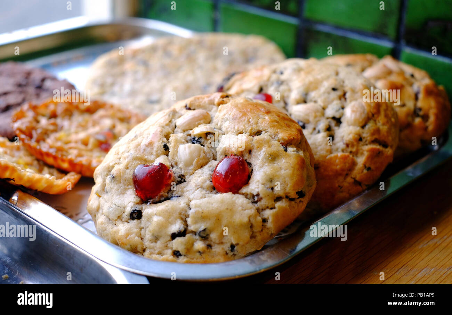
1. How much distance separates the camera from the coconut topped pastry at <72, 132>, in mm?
Approx. 413 millimetres.
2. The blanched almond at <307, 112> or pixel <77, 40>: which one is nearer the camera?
The blanched almond at <307, 112>.
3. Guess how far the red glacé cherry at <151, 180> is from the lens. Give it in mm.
Approx. 318 millimetres.
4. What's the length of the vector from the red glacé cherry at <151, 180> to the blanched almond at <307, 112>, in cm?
Approx. 10.0 centimetres.
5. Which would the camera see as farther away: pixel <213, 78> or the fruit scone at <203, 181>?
Pixel <213, 78>.
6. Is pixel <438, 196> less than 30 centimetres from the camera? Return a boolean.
False
